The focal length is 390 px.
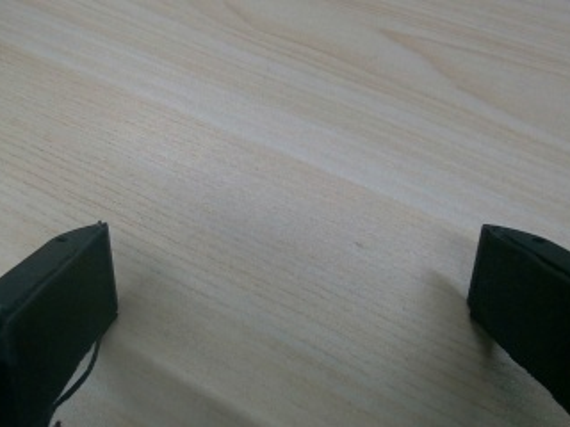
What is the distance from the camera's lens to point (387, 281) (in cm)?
10.5

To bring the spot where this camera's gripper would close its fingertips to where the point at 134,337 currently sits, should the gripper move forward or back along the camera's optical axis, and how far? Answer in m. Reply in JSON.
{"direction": "back", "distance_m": 0.018}

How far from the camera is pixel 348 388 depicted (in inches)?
3.64

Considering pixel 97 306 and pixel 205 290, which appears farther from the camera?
pixel 205 290

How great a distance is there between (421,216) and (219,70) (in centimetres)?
8.4

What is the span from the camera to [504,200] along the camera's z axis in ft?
0.389

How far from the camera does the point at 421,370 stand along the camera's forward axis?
95mm

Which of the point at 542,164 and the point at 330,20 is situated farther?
the point at 330,20

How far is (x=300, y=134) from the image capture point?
0.126 m

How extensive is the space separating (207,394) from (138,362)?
0.062ft

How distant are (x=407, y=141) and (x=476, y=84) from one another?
38mm

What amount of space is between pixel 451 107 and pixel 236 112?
73mm

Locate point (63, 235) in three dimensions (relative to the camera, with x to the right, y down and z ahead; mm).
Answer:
(-44, 4, 73)

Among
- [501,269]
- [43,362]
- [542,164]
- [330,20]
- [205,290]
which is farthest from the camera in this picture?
[330,20]

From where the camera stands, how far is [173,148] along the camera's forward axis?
0.121m

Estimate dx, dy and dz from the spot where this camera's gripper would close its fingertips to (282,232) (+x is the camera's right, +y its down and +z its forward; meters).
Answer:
(-0.002, -0.001, -0.003)

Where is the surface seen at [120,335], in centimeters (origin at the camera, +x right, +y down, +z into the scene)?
(-4.1, 3.1, 9.4)

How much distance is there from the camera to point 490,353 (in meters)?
0.098

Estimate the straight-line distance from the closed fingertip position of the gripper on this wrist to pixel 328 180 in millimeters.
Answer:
21

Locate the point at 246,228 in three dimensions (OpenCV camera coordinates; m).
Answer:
(-0.011, 0.004, 0.110)

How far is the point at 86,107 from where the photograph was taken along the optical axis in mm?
127

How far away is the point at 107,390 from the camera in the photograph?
0.089 meters

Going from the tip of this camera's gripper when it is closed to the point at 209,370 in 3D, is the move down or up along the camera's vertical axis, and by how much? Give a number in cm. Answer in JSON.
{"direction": "down", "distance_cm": 3.2}

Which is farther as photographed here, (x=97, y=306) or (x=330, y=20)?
(x=330, y=20)

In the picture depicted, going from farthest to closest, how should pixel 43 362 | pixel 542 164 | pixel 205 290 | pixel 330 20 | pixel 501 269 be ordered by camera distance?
pixel 330 20, pixel 542 164, pixel 205 290, pixel 501 269, pixel 43 362

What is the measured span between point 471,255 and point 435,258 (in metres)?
0.010
